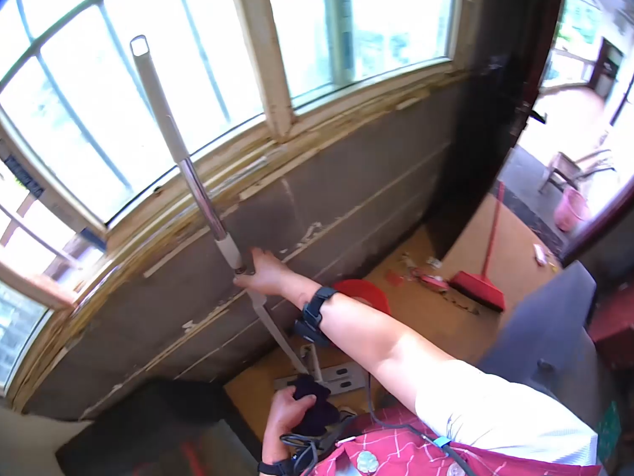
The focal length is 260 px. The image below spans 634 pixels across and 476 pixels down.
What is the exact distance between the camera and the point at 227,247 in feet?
1.55

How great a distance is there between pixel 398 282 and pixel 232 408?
103.1cm

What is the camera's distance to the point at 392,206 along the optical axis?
98.6 cm

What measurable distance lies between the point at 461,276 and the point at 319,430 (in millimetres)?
1073

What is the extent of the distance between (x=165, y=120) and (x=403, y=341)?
0.44m

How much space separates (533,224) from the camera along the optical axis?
50.82 inches

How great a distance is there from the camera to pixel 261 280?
17.15 inches

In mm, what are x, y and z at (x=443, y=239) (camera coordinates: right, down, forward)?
(887, 8, 1660)

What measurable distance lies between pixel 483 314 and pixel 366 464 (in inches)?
49.98

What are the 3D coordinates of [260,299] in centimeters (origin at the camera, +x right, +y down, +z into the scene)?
(-13.5, 14.6, 59.9)

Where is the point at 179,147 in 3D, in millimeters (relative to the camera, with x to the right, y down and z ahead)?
(-208, -138, 334)

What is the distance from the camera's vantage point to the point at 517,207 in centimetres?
137.8

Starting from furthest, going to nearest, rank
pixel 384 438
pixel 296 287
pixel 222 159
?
pixel 222 159 > pixel 296 287 > pixel 384 438

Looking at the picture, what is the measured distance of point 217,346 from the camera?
0.87 metres

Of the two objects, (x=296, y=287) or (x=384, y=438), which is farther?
(x=296, y=287)

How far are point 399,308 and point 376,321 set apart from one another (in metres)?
0.98

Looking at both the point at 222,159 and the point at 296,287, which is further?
the point at 222,159

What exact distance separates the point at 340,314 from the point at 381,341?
72 millimetres

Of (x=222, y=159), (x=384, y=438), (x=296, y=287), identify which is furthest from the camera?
(x=222, y=159)

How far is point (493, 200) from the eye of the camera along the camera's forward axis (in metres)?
1.44

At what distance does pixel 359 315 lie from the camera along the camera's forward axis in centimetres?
33.4

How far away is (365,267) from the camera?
125.8 cm
